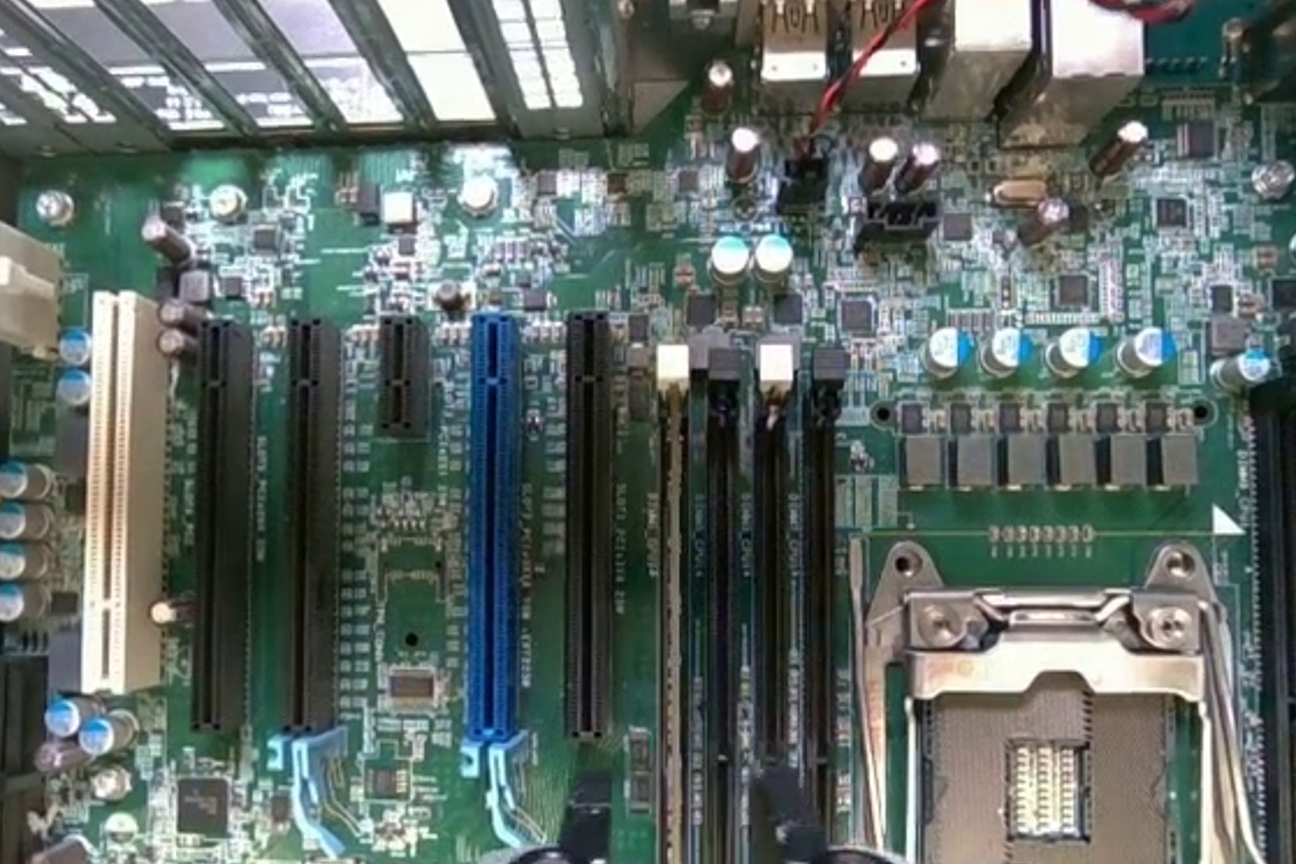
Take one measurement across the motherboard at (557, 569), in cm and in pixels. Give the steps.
Real span ≈ 26.4 cm
Edges: (44, 585), (1254, 549)
Apparent span = √((1254 - 44)² + (585 - 549)²) = 1211 px
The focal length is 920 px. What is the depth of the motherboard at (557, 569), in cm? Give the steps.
Depth = focal length × real span / apparent span = 920 × 26.4 / 1211 = 20.1 cm
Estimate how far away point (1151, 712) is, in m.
0.187
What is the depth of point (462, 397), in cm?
20.3
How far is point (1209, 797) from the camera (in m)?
0.183
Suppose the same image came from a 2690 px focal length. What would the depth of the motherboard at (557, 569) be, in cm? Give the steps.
Depth = focal length × real span / apparent span = 2690 × 26.4 / 1211 = 58.6 cm
